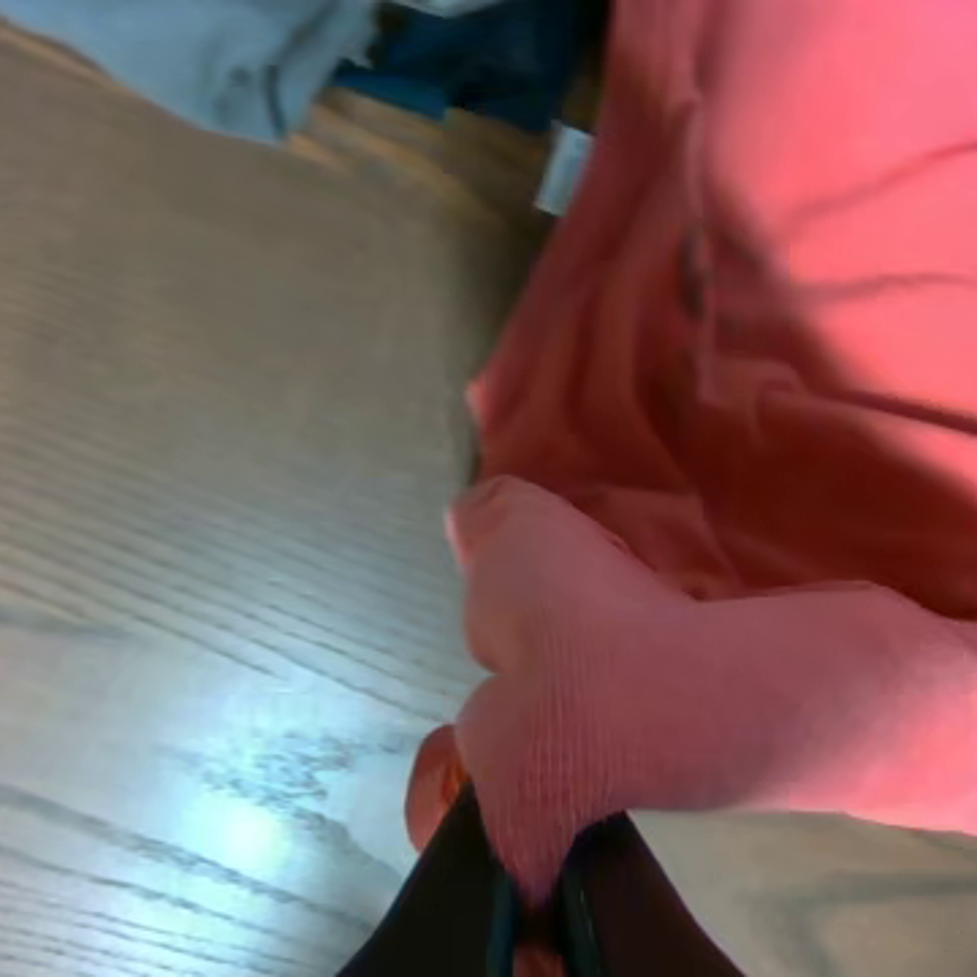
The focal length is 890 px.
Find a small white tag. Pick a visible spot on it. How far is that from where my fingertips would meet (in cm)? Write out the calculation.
Where the fingertips would meet: at (528, 801), depth ≈ 9.5 cm
Small white tag: at (573, 139), depth ≈ 32.1 cm
Forward = object depth - fingertip depth = 32.1 - 9.5 = 22.6 cm
Right of the fingertips ≈ 1.4 cm
Down from the fingertips ≈ -16.1 cm
Total distance = sqrt(forward^2 + right^2 + down^2) = sqrt(22.6^2 + 1.4^2 + (-16.1)^2) = 27.8 cm
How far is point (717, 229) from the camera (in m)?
0.314
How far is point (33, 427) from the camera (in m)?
0.304
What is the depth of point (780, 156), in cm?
31.1
